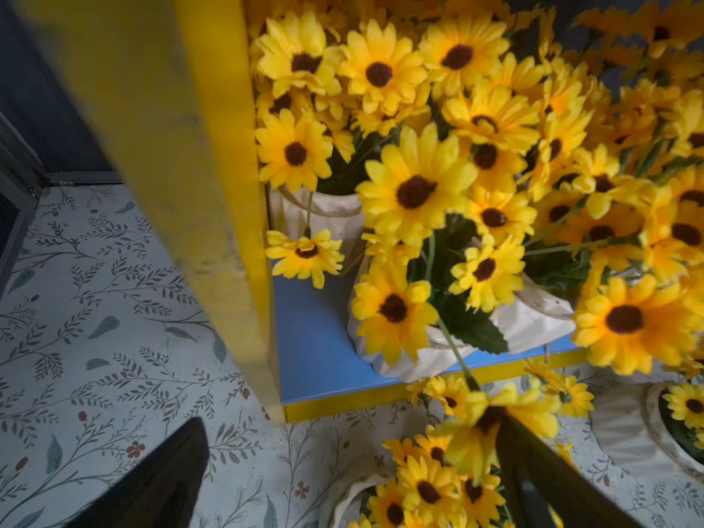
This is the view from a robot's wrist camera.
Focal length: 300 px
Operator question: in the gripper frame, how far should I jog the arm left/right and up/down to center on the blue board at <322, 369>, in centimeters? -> Left 2.0 cm, down 7.3 cm.
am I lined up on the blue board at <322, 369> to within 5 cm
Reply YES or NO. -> NO.
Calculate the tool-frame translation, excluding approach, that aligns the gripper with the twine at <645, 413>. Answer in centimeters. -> Right 31.8 cm, down 19.0 cm.
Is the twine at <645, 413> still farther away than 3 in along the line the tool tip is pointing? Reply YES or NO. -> YES.
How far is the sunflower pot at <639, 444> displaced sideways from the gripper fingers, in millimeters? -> Right 313 mm.
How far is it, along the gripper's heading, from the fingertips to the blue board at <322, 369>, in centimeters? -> ~9.7 cm.
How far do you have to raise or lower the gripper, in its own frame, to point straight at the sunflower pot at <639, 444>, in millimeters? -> Down 220 mm.
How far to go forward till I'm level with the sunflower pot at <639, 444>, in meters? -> ~0.140 m.
